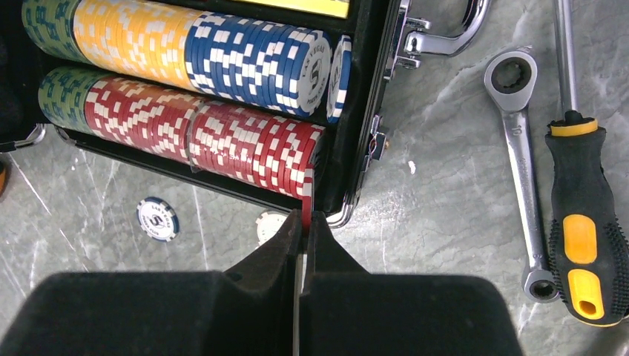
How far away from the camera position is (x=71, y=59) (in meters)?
0.18

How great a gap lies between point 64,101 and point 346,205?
0.561ft

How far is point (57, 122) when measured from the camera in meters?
0.20

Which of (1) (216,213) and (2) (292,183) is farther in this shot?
(1) (216,213)

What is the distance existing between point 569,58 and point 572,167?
0.156 ft

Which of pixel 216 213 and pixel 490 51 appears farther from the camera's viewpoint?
pixel 216 213

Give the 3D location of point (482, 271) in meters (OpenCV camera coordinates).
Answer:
(0.097, 0.057, 0.192)

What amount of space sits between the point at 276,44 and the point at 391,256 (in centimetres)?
14.5

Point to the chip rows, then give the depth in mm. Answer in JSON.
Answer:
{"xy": [172, 59], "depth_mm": 152}

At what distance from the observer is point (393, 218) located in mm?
198

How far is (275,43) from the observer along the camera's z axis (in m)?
0.14

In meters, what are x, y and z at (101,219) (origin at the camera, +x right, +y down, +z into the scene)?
(-0.197, 0.038, 0.288)

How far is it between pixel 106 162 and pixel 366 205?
213mm

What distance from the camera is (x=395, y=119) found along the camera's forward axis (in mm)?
176

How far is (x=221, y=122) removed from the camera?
0.531 ft

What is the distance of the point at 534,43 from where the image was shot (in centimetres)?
14.5

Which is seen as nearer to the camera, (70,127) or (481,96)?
(481,96)

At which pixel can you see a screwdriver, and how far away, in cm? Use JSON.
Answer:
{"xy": [581, 223], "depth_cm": 14.4}

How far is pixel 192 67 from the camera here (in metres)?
0.15
